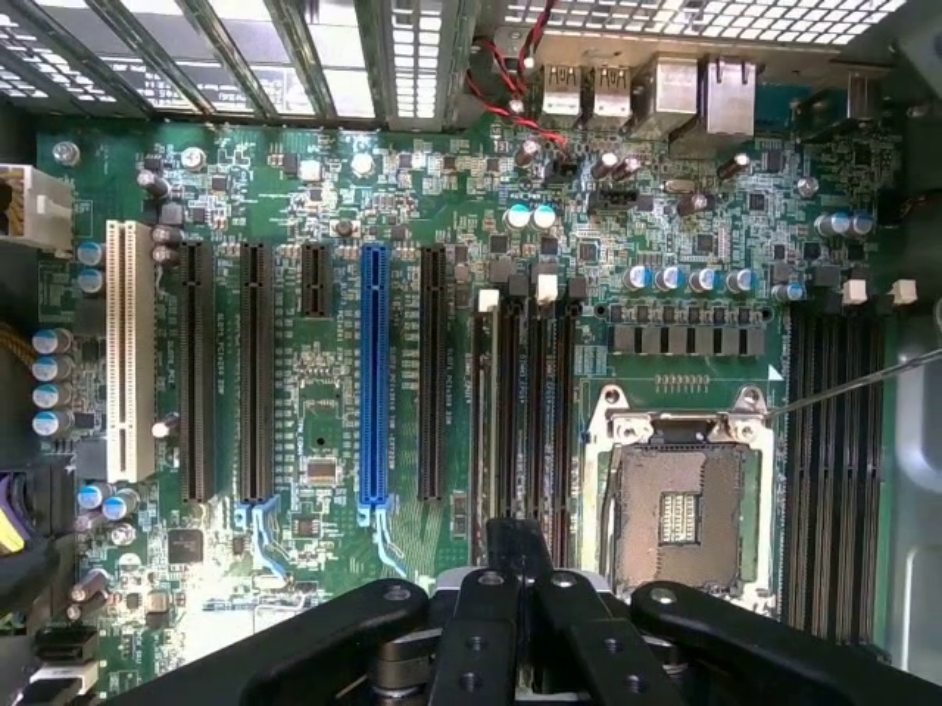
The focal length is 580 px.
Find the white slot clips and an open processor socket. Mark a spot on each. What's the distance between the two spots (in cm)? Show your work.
White slot clips: at (486, 302), depth ≈ 19.7 cm
Open processor socket: at (685, 508), depth ≈ 22.1 cm
Gap across the image ≈ 10.8 cm
Depth gap = 22.1 − 19.7 = 2.4 cm
Distance = √(gap across the image² + depth gap²) = √(10.8² + 2.4²) = 11.1 cm
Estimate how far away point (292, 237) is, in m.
0.20
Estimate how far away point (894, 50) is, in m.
0.18
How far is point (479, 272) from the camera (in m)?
0.21
